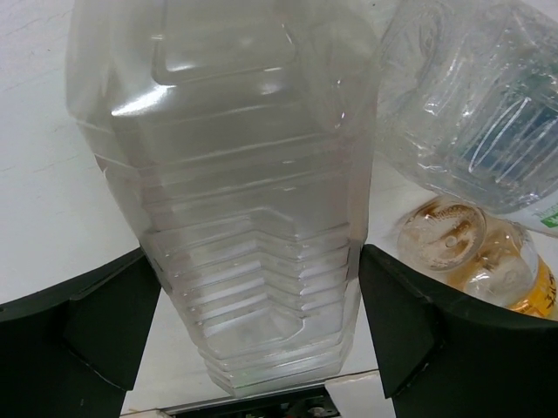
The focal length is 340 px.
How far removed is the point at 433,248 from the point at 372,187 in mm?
69

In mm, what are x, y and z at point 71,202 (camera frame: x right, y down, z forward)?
(-116, -6, 195)

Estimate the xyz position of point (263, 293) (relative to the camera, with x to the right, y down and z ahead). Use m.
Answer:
(-0.004, 0.034, 0.144)

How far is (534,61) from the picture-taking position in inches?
4.24

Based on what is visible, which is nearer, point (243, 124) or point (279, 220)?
point (243, 124)

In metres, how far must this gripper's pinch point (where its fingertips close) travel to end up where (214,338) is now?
0.04

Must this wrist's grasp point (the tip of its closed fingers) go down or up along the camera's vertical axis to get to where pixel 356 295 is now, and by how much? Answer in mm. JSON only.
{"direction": "down", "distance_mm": 22}

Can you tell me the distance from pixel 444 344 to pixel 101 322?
8.9 centimetres

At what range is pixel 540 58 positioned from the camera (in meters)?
0.11

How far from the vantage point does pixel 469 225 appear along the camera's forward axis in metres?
0.20

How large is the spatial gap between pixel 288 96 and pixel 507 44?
73 millimetres

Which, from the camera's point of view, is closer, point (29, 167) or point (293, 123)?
point (293, 123)

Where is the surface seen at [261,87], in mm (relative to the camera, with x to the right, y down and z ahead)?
(-3, -35, 97)

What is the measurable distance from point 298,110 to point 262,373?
0.433 ft

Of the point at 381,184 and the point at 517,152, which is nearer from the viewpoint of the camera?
the point at 517,152

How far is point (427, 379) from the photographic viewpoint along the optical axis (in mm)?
80

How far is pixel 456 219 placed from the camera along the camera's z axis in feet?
0.72

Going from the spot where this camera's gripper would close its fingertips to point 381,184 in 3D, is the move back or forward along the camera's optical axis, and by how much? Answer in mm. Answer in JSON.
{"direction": "forward", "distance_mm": 49}

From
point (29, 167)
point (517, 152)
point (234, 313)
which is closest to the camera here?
point (517, 152)

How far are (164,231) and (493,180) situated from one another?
12.4cm

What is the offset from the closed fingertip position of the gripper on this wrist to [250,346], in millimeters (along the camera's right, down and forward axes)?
(-5, 46, 9)

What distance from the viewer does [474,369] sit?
0.06 metres

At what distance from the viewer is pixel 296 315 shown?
0.15m

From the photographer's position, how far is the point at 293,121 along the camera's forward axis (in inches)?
4.03

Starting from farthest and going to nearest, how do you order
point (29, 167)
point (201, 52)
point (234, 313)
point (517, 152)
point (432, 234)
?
point (432, 234)
point (29, 167)
point (234, 313)
point (517, 152)
point (201, 52)

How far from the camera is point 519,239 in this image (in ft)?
0.58

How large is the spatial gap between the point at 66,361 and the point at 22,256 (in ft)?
0.60
